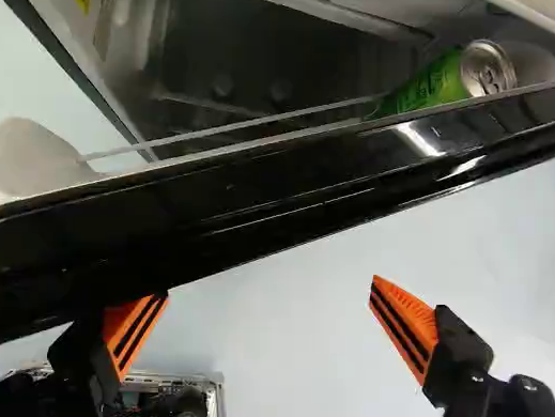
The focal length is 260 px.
The spot at column 14, row 363 appears at a camera distance of 65 cm.
Between the spot at column 313, row 333 and the spot at column 533, row 282, the greater distance from the camera belongs to the spot at column 533, row 282.
In the real scene, the spot at column 519, row 245 and the spot at column 313, row 333 are separated by 107 cm, point to point.
